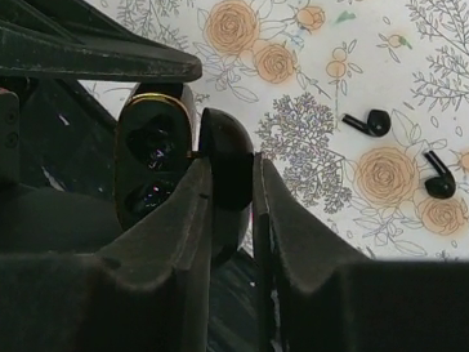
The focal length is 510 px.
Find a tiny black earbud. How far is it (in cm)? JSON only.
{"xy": [440, 186], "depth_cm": 31.2}
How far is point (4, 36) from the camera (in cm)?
13.5
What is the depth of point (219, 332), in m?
0.377
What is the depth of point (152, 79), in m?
0.152
